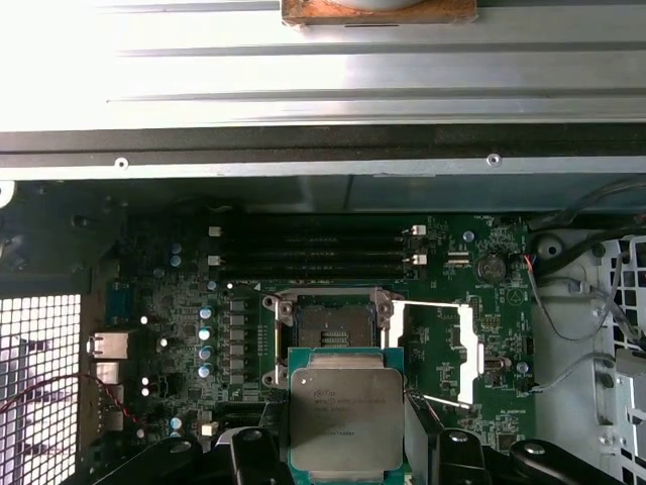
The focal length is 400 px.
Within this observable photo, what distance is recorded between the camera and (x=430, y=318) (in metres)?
0.288

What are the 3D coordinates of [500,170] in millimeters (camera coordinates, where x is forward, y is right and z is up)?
(145, 64, 28)

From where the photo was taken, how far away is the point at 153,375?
0.283m

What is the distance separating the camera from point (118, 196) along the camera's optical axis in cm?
23.3

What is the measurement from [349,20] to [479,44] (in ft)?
0.356

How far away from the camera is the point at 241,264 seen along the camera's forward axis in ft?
0.955

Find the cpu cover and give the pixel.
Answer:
(466, 348)

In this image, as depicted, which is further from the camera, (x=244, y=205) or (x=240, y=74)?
(x=240, y=74)

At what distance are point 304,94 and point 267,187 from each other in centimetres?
11.9

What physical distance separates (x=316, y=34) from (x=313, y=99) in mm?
56

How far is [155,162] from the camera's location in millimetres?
146

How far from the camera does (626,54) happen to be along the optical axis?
12.54 inches

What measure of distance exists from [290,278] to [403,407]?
0.157m

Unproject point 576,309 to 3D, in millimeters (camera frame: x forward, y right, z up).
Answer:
(302, 194, -47)

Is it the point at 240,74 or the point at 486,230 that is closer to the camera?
the point at 486,230

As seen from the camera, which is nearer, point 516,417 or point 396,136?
point 396,136

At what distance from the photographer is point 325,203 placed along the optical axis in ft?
0.867

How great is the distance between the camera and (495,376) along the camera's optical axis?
28.0cm
